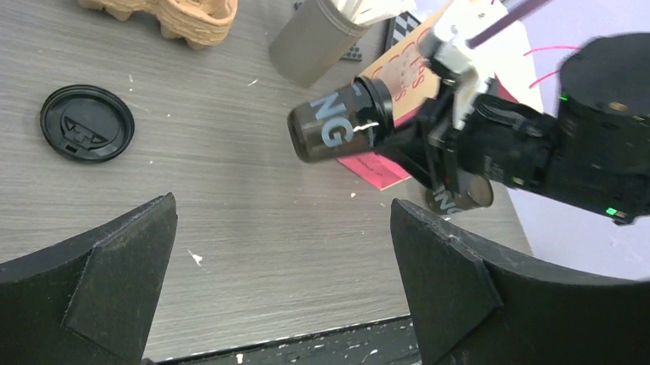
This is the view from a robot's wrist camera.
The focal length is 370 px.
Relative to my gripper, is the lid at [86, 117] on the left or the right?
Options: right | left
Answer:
left
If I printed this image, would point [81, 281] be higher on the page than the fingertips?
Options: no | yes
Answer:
no
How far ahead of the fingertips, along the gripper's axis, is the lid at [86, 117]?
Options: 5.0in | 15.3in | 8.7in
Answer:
8.7in
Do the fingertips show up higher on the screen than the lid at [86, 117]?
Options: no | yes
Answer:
no
